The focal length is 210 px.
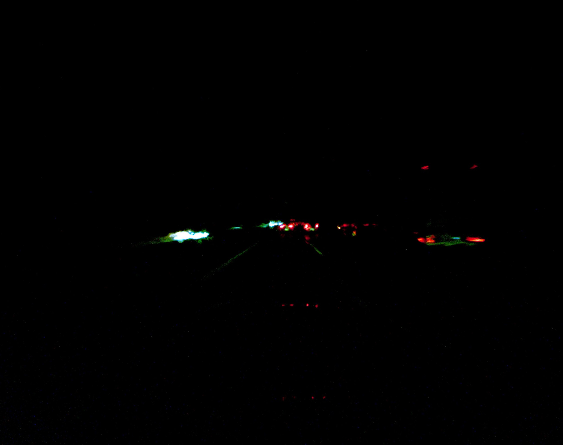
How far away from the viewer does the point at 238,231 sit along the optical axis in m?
18.0

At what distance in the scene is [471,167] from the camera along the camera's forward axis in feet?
28.7

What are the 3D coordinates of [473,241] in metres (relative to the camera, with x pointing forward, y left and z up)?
(8.73, -7.80, -0.82)

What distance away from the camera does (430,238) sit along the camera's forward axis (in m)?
9.71

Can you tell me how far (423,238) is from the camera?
949 cm

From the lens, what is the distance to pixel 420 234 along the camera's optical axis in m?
9.57

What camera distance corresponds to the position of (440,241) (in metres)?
8.71

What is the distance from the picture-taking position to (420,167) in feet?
32.0

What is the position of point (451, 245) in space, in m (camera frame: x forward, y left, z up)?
(8.67, -6.83, -0.99)

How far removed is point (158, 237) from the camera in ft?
28.7

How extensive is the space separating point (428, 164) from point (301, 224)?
45.2 metres

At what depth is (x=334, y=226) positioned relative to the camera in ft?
179

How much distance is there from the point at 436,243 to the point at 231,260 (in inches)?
336

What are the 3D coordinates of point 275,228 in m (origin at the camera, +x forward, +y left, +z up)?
(29.84, 1.40, -0.96)
